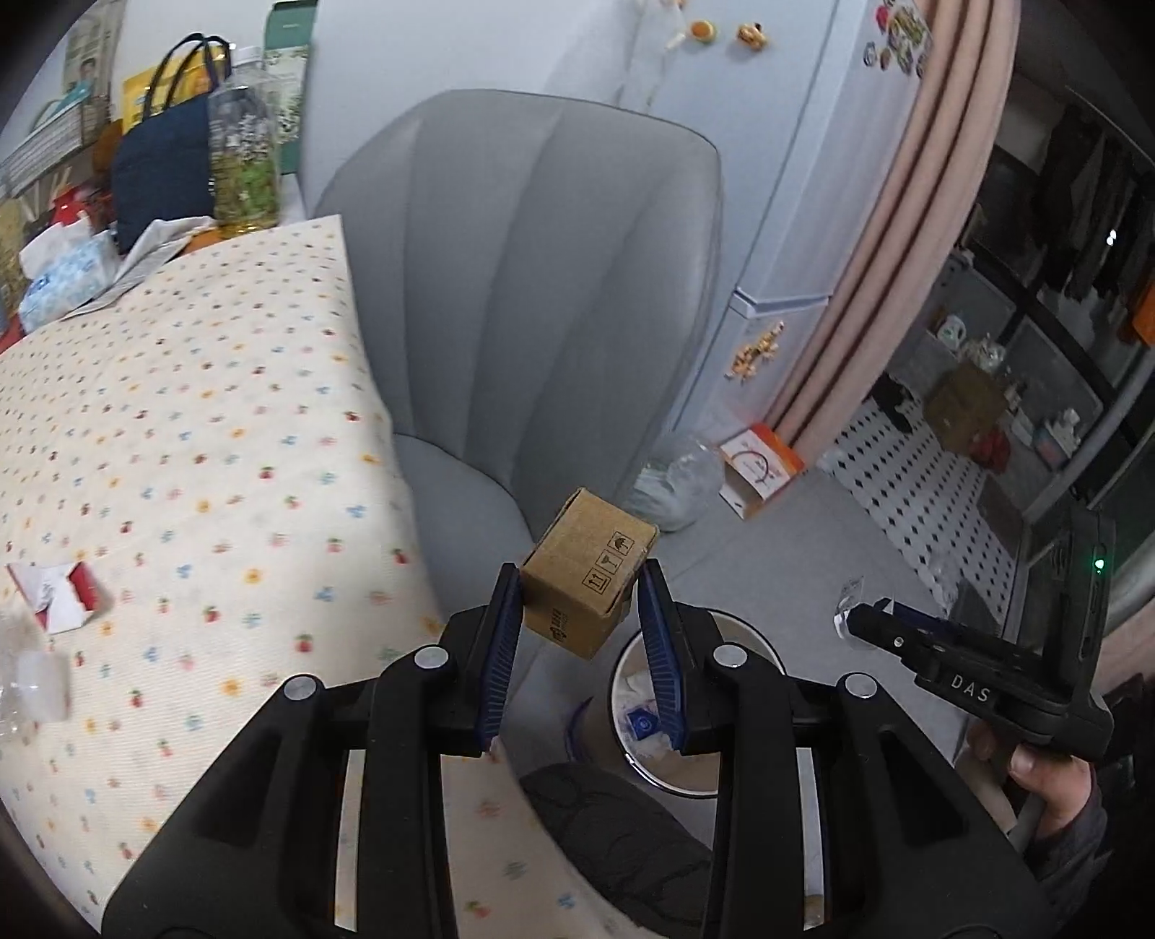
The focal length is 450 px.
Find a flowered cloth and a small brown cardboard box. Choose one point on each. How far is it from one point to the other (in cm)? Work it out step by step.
Flowered cloth: at (198, 438), depth: about 17.3 cm
Small brown cardboard box: at (579, 575), depth: about 11.3 cm
Difference in the image plane: about 20.7 cm
Depth difference = 17.3 - 11.3 = 6.0 cm
Distance = sqrt(difference in the image plane^2 + depth difference^2) = sqrt(20.7^2 + 6.0^2) = 21.6 cm
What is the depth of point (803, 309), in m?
0.952
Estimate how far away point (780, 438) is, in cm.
132.1
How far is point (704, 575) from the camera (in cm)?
105.0
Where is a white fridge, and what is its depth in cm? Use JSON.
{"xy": [808, 115], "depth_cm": 51.8}
